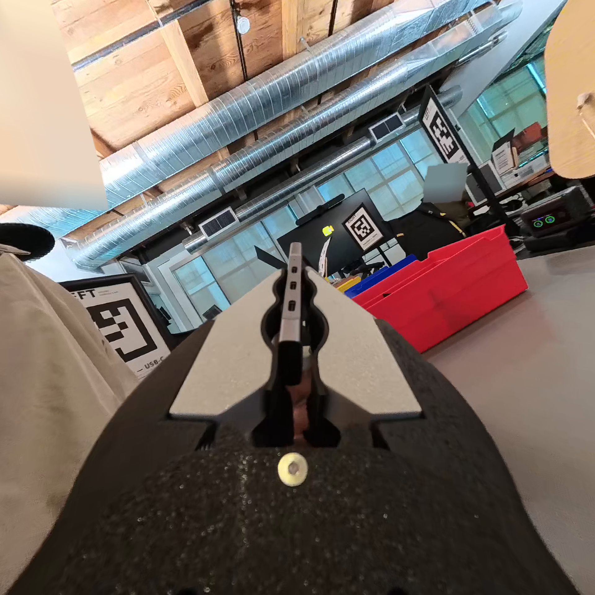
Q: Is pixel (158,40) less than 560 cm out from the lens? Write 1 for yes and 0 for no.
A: 1
